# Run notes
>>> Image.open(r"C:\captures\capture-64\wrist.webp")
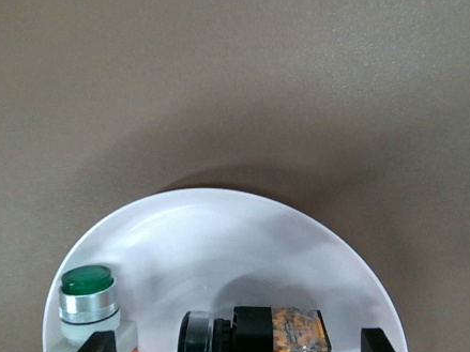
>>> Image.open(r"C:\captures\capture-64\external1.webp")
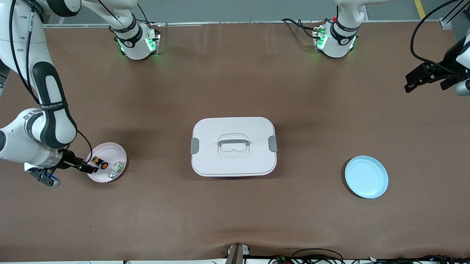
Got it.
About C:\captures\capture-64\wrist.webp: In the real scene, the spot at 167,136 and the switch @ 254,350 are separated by 108 mm, point to point.
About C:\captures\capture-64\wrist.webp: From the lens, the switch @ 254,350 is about 178 mm away.
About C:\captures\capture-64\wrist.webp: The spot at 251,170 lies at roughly 203 mm from the camera.
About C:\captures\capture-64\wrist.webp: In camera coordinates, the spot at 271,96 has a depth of 194 mm.
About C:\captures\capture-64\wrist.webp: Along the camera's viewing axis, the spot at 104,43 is 206 mm out.
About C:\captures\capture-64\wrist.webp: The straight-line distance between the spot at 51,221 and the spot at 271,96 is 137 mm.
